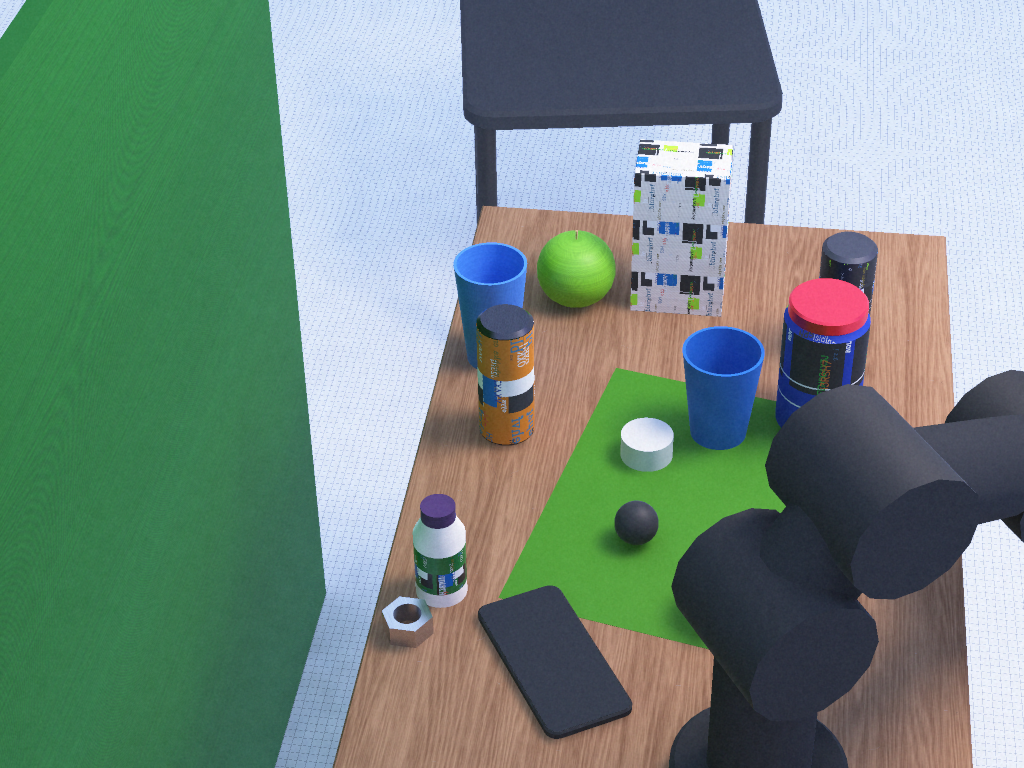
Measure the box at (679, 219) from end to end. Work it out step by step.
Physical size ≈ 17.8 cm
Opposite edges: (673, 312), (685, 142)
Size in the image = √((685 - 673)² + (312 - 142)²) = 170 px
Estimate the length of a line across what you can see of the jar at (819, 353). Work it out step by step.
Physical size ≈ 7.7 cm
Opposite edges: (781, 350), (865, 358)
Size in the image = √((865 - 781)² + (358 - 350)²) = 84 px
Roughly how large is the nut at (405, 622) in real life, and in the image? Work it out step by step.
Physical size ≈ 4.2 cm
Opposite edges: (383, 622), (432, 622)
Size in the image = 432 - 383 = 49 px
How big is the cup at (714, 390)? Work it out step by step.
Physical size ≈ 11.4 cm
Opposite edges: (702, 445), (728, 327)
Size in the image = √((728 - 702)² + (445 - 327)²) = 121 px
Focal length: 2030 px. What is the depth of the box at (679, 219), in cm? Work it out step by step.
Distance = focal length · physical size / size in the image = 2030 · 17.8 / 170 = 212.6 cm
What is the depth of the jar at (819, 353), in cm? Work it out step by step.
Distance = focal length · physical size / size in the image = 2030 · 7.7 / 84 = 186.1 cm
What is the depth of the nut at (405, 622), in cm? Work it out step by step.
Distance = focal length · physical size / size in the image = 2030 · 4.2 / 49 = 174.0 cm
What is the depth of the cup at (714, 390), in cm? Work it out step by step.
Distance = focal length · physical size / size in the image = 2030 · 11.4 / 121 = 191.3 cm
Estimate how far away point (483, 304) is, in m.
1.956
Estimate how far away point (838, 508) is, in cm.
139.1
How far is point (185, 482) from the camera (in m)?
1.960
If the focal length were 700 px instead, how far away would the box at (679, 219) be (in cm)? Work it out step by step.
Distance = focal length · physical size / size in the image = 700 · 17.8 / 170 = 73.3 cm
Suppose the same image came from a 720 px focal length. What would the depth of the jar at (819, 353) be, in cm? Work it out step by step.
Distance = focal length · physical size / size in the image = 720 · 7.7 / 84 = 66.0 cm
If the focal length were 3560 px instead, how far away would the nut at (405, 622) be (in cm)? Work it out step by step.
Distance = focal length · physical size / size in the image = 3560 · 4.2 / 49 = 305.1 cm
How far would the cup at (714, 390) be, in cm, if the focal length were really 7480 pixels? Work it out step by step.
Distance = focal length · physical size / size in the image = 7480 · 11.4 / 121 = 704.7 cm
